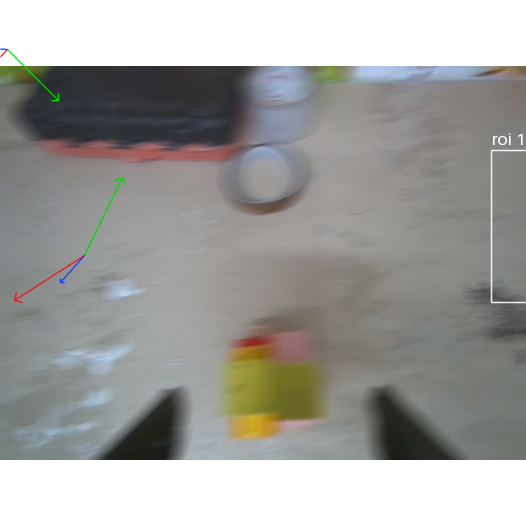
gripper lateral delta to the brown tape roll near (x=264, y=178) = 10 millimeters left
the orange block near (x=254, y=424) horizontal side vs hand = Left
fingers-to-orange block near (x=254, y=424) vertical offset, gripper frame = 77 millimeters down
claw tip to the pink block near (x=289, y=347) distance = 86 millimeters
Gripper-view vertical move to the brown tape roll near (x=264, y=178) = Up
